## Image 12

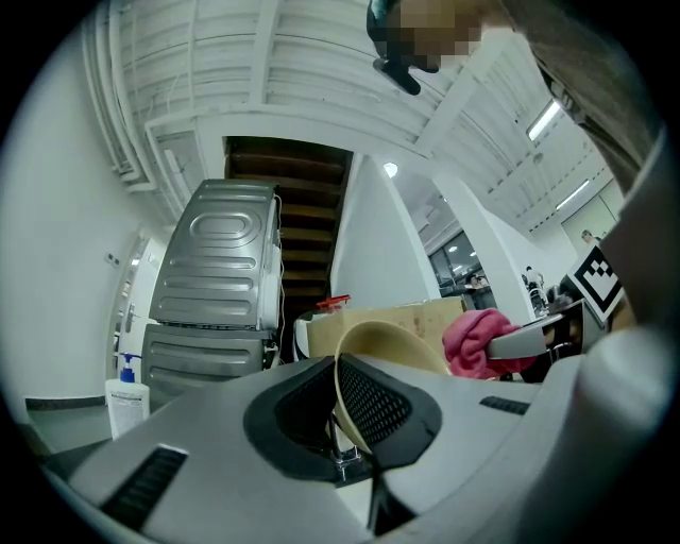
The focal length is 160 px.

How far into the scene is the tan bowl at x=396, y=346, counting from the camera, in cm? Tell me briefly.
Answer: It's roughly 14.2 centimetres from the lens.
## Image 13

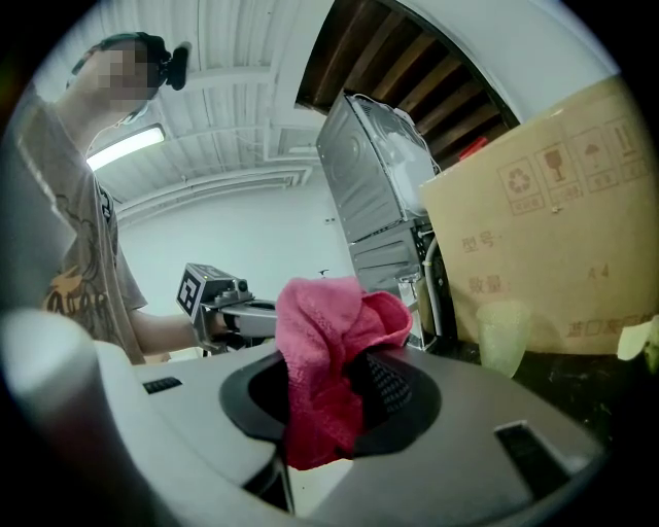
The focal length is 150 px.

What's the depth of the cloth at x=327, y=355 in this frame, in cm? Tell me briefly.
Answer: Roughly 8.1 centimetres from the viewpoint.
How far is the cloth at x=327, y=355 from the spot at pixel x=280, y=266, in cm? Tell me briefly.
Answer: I get 224.7 centimetres.
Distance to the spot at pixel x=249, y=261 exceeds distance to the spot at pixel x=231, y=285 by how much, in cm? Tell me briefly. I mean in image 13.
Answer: The spot at pixel x=249, y=261 is 184.6 centimetres farther back.
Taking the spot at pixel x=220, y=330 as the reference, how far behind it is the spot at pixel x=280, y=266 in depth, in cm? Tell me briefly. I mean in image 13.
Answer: Roughly 203.3 centimetres farther from the camera.
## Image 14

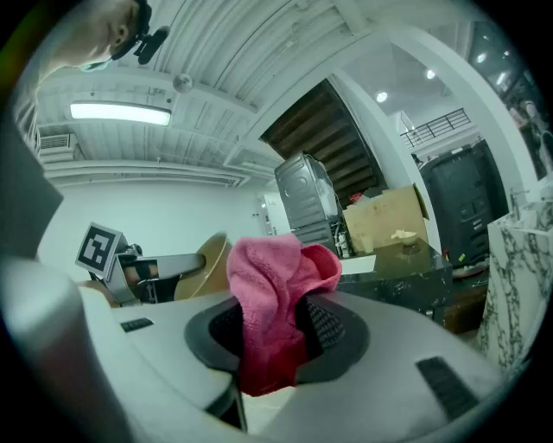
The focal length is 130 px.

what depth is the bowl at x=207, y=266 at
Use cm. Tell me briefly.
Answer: The camera is 19.1 centimetres from the bowl at x=207, y=266.
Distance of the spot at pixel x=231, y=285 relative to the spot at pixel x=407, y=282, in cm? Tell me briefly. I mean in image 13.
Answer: It comes to 30.8 centimetres.
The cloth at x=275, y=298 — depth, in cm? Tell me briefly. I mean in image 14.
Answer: I'd say 8.1 centimetres.
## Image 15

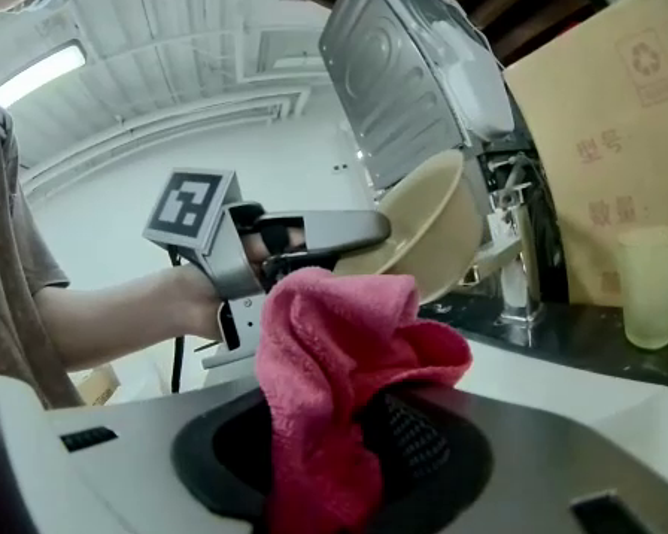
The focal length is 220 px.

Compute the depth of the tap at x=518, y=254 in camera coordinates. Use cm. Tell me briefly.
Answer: The tap at x=518, y=254 sits about 21.6 centimetres away.
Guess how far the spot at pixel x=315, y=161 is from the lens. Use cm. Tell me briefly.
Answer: About 231.4 centimetres from the camera.
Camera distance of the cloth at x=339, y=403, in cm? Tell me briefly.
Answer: Around 8.8 centimetres.
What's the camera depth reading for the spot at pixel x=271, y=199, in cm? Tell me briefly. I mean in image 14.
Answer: Somewhere near 346.2 centimetres.
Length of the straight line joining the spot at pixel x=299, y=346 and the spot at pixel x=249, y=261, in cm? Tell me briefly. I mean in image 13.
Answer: It's about 228.9 centimetres.
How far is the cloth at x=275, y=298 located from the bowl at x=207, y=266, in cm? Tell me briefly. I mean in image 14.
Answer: Estimated: 15.9 centimetres.
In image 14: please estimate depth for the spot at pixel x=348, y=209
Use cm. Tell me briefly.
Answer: Approximately 87.8 centimetres.
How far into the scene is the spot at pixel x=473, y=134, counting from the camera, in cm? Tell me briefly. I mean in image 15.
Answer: The depth is 51.0 centimetres.
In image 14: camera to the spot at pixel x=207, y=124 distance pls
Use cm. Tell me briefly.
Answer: It's 150.7 centimetres away.
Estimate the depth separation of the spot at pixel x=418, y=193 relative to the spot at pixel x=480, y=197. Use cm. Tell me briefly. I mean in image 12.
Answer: Roughly 72.3 centimetres farther from the camera.
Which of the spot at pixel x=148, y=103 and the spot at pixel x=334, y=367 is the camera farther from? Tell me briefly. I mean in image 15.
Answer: The spot at pixel x=148, y=103 is the more distant one.
